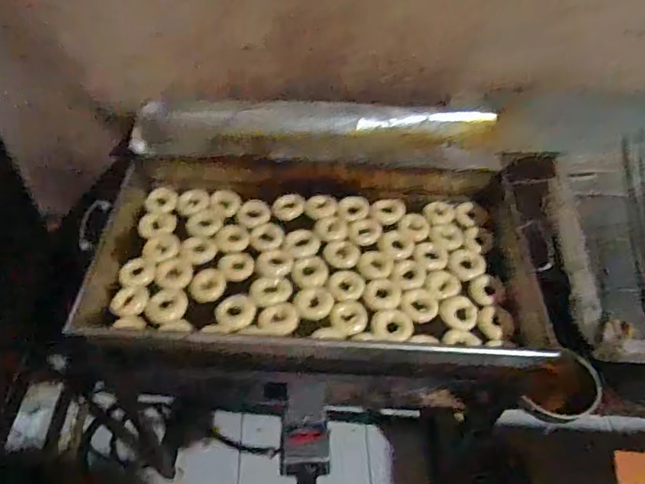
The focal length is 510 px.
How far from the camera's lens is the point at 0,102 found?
1046 millimetres

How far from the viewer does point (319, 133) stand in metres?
1.248

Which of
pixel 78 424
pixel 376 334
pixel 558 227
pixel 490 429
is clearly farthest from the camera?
pixel 78 424

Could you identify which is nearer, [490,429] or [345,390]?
[345,390]

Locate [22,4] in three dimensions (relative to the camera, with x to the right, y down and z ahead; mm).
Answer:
(-582, -460, 987)

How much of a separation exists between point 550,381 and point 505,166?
1.628ft

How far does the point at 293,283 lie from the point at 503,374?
0.568 metres

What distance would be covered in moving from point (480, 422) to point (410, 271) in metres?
0.491

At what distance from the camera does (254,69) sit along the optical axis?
3.934 feet

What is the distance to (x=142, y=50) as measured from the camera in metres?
1.133

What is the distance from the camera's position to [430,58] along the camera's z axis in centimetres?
114.5

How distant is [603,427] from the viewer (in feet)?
3.667

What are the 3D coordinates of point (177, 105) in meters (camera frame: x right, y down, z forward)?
(-0.340, -0.318, 1.192)

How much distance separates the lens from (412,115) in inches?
47.87

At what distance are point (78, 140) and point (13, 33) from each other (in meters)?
0.242

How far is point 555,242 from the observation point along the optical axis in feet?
3.679

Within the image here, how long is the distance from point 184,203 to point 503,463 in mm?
1011

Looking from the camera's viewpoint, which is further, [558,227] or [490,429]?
[490,429]

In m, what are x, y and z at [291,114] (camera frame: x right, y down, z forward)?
(-0.076, -0.305, 1.237)

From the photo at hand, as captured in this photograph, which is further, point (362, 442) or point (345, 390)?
point (362, 442)

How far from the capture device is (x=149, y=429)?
148.3 centimetres

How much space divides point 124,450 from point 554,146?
1391 millimetres

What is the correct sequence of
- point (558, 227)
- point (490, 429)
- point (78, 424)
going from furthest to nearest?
point (78, 424) → point (490, 429) → point (558, 227)
